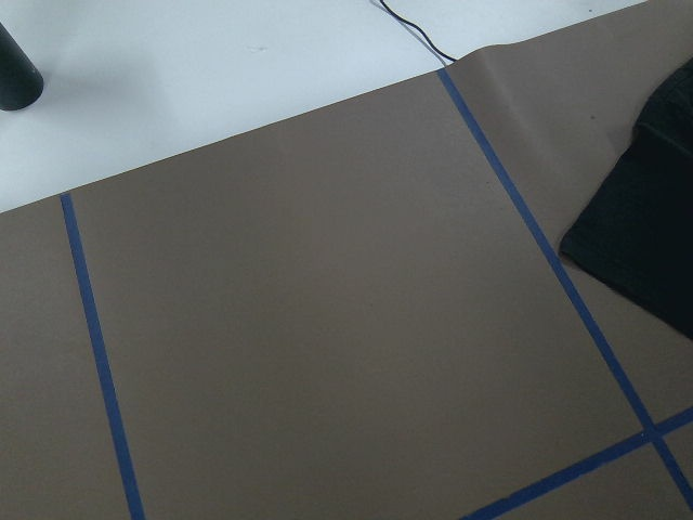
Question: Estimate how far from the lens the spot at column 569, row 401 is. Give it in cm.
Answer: 42.0 cm

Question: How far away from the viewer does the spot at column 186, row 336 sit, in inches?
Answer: 17.2 in

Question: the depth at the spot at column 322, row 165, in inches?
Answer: 19.7 in

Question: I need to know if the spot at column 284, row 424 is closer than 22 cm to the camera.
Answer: nope

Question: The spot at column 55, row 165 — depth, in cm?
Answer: 61.4 cm

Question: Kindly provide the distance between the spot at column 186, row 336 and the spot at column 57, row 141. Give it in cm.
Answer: 36.3 cm

